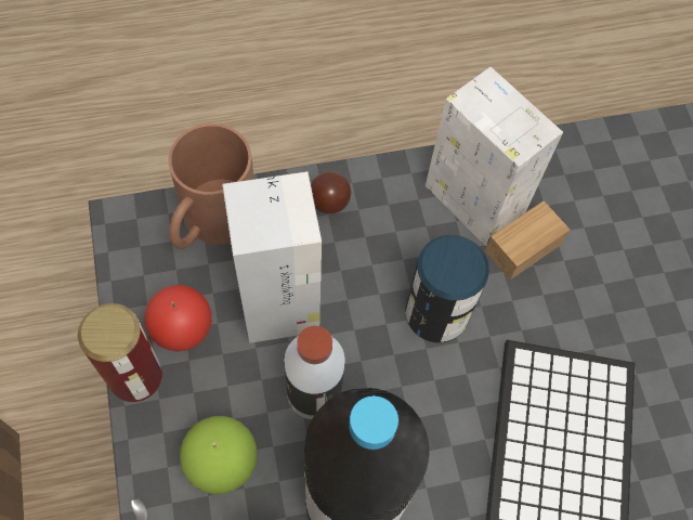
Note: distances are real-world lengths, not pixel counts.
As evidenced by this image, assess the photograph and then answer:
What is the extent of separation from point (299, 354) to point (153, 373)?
0.169 m

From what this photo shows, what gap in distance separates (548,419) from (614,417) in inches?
2.55

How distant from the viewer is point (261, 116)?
2.002 meters

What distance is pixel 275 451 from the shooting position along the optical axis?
2.779 ft

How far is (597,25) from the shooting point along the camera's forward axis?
2148 millimetres

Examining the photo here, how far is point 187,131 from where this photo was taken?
2.845ft

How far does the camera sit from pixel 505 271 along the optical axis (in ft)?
3.055

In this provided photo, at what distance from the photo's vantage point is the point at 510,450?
83.9cm

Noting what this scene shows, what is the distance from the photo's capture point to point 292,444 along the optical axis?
850 mm

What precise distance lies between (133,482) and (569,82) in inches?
61.80

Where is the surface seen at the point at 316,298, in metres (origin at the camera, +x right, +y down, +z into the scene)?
(-0.028, 0.036, 0.817)

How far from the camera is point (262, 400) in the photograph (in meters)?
0.868

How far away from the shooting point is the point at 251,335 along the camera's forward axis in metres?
0.872

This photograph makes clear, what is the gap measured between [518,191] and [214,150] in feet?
1.023

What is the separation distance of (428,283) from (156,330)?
0.265 metres

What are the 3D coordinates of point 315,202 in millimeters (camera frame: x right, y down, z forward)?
(-33, -61, 929)

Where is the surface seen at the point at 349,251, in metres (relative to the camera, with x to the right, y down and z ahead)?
(0.003, -0.009, 0.939)

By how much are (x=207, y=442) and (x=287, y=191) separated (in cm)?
23.9
